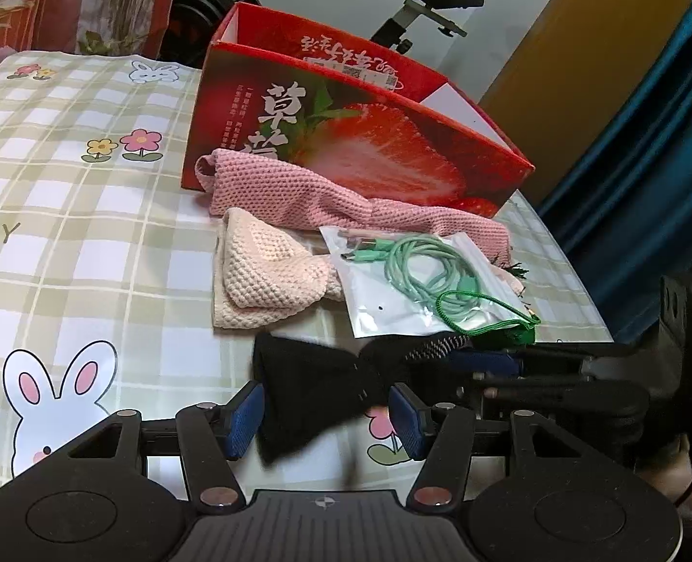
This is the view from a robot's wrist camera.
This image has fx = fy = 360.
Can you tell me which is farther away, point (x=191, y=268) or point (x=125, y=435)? point (x=191, y=268)
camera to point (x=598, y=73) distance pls 60.8 cm
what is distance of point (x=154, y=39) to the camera 73.7 cm
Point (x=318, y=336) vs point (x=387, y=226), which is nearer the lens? point (x=318, y=336)
